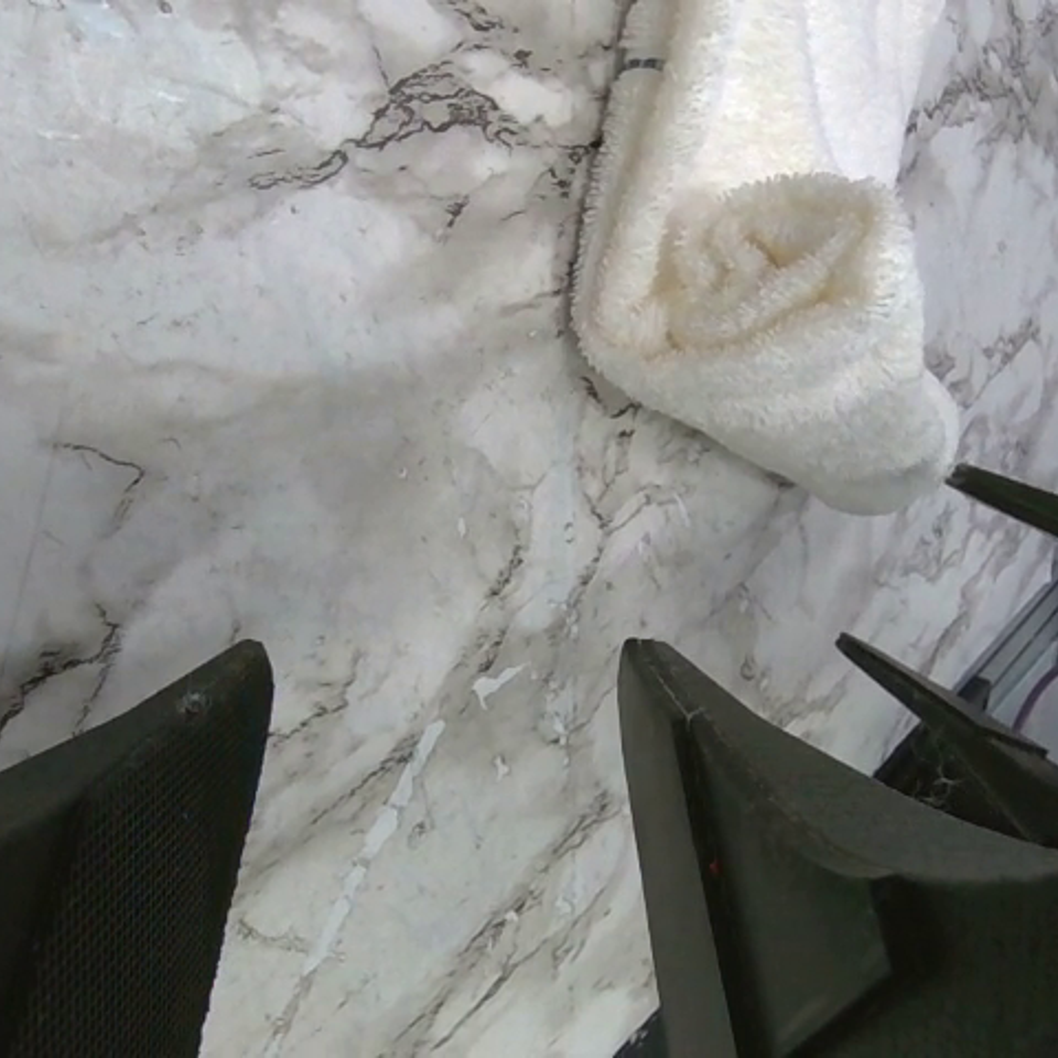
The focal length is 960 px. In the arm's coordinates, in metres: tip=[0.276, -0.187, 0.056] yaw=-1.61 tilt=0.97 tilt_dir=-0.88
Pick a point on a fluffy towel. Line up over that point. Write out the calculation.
Fluffy towel: at (750, 285)
Going straight down, the gripper lands at: (265, 592)
Offset right in the picture ≈ 0.104 m
Offset up in the picture ≈ 0.054 m
Picture right, in the arm's axes = (cos(yaw), sin(yaw)) = (cos(-1.61), sin(-1.61)) = (-0.039, -0.999)
Picture up, in the arm's axes = (-sin(yaw), cos(yaw)) = (0.999, -0.039)
Move = offset right · picture right + offset up · picture up = 0.104 · (-0.039, -0.999) + 0.054 · (0.999, -0.039) = (0.050, -0.106) m
Goal = tip + move = (0.276, -0.187) + (0.050, -0.106) = (0.326, -0.293) m
Distance to move = √(0.050² + (-0.106)²) = 0.117 m
Lined up before moving (within 0.02 m)? 0.117 ≥ 0.02, so no
